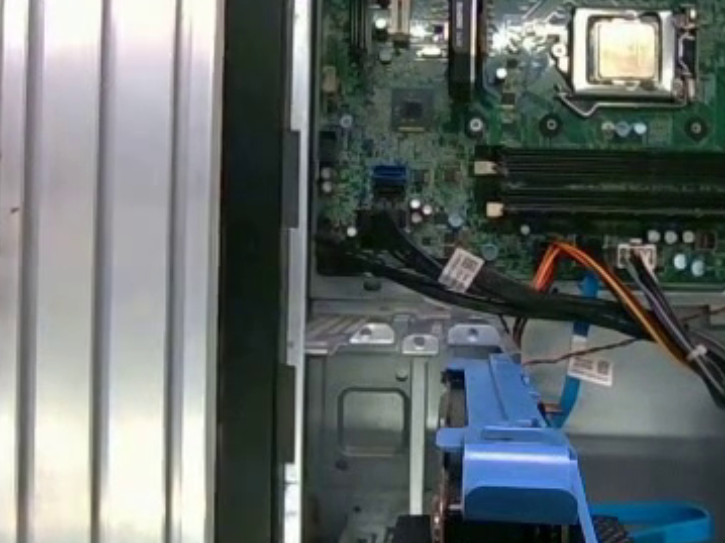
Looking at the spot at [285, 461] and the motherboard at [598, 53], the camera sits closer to the spot at [285, 461].
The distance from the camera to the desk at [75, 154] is 45.1 centimeters.
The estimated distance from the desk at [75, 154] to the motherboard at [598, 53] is 28.5 centimeters.
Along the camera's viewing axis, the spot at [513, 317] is 36.8 centimeters out.
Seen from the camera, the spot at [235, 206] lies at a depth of 26.0 centimeters.
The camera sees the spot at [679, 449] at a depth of 42.0 centimeters.
